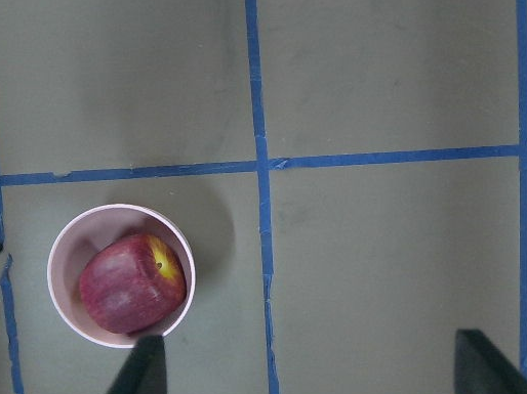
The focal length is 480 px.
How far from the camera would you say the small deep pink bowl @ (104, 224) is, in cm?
41.3 centimetres
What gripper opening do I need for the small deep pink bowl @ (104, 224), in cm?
11.7 centimetres
